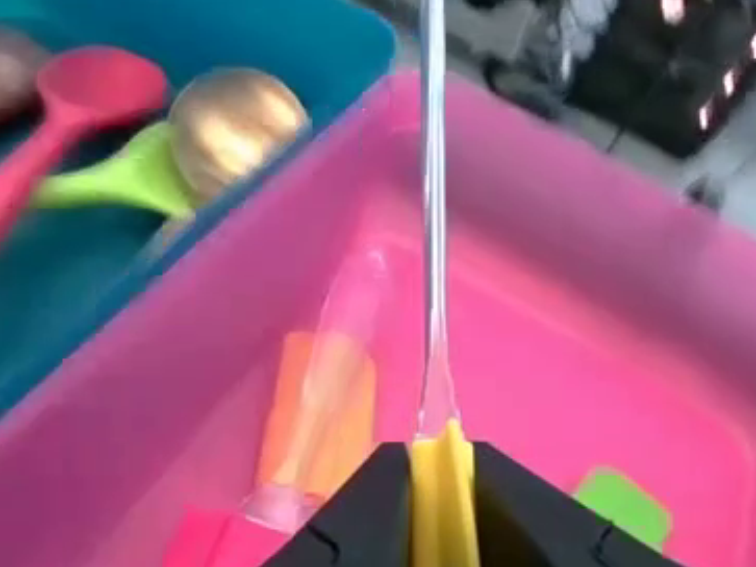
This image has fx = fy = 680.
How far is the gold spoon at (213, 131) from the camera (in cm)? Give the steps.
True span ≈ 5.0 cm
Endpoints: (174, 157), (286, 86)
Span in pixels = √((286 - 174)² + (157 - 86)²) = 133 px
Distance from the camera = focal length × true span / span in pixels = 680 × 5.0 / 133 = 25.6 cm
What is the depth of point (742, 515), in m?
0.23
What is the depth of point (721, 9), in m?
1.90
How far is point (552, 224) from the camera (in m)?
0.25
